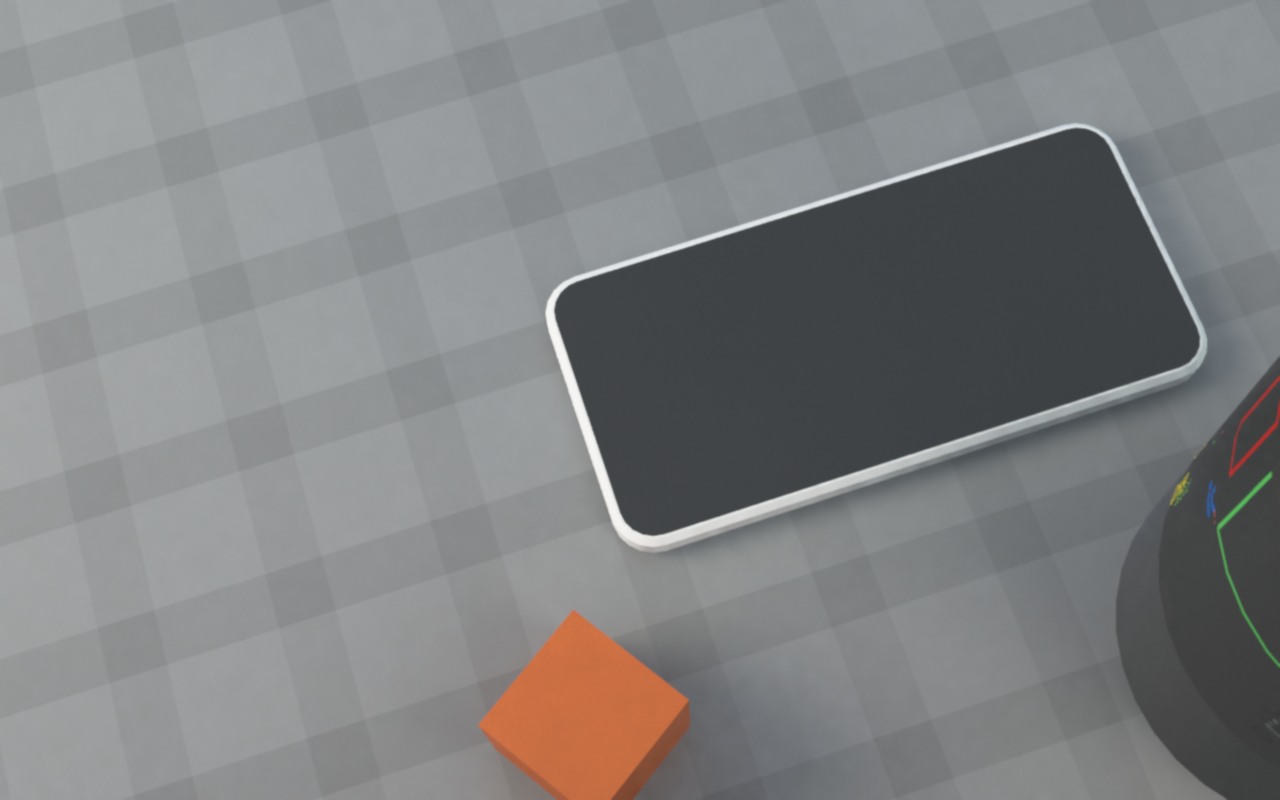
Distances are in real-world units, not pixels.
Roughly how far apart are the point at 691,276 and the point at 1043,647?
0.392ft

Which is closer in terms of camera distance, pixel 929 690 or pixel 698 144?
pixel 929 690

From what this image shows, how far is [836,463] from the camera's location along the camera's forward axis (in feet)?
1.30

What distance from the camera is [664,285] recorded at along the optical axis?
414 millimetres

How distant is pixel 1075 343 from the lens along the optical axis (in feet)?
1.33

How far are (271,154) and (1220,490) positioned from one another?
0.822 ft

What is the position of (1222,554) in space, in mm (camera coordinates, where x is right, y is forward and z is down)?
(105, 309, 28)

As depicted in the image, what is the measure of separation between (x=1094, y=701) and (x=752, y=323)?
117 millimetres

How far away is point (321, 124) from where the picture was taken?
1.451 ft

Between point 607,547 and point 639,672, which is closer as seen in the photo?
point 639,672

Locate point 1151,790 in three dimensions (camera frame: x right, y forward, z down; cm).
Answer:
(11.2, 37.6, 8.6)

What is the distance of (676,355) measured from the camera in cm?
40.7

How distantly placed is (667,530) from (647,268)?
0.217 feet

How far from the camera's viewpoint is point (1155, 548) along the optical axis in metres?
0.36

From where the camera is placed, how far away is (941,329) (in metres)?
0.41

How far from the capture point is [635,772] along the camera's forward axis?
35.5 centimetres

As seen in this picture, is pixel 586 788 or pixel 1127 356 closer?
pixel 586 788
